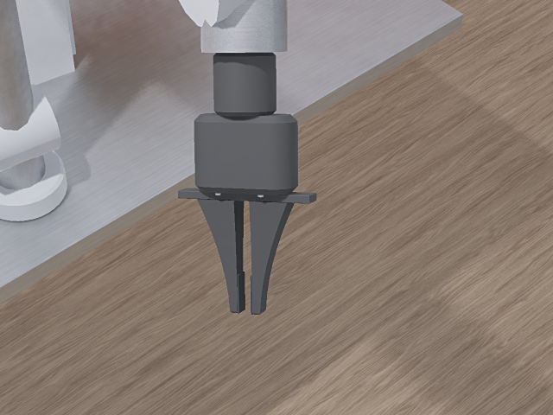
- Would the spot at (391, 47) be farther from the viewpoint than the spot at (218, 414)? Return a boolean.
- False
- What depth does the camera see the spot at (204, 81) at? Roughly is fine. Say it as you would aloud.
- Five feet.
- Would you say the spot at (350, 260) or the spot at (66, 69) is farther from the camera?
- The spot at (350, 260).
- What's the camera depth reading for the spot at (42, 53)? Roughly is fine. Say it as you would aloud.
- Five feet.
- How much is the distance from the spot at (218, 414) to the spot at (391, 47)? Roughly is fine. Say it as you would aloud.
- Three feet.
